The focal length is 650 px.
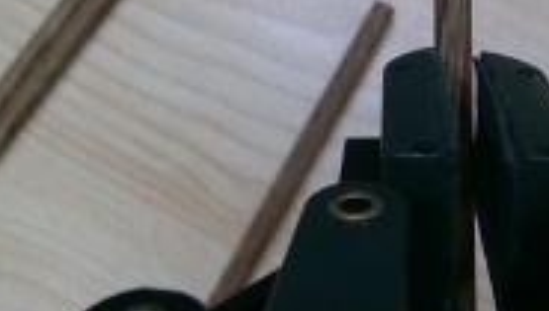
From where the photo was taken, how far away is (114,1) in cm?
22.0

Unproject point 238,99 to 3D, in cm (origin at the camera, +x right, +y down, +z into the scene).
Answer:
(-1.0, -1.8, 20.4)

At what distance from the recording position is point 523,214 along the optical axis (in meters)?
0.07

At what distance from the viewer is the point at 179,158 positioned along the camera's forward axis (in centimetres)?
20.1

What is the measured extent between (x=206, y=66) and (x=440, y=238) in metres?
0.14

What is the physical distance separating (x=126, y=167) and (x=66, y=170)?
1.7 cm

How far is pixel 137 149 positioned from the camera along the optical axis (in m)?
0.20

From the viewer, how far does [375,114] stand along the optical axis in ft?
0.64

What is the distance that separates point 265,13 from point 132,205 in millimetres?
72

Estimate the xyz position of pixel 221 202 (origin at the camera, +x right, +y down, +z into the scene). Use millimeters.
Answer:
(-14, 13, 195)

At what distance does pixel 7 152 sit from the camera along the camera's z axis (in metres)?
0.21

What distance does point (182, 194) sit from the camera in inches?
7.78

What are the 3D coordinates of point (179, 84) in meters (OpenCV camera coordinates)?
(-0.028, -0.023, 0.209)

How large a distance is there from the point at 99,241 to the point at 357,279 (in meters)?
0.15

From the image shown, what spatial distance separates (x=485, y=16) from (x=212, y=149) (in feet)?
0.31

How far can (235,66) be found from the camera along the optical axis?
0.680ft

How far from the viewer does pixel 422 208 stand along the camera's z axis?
0.253 ft

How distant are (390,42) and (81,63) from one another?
0.10 meters
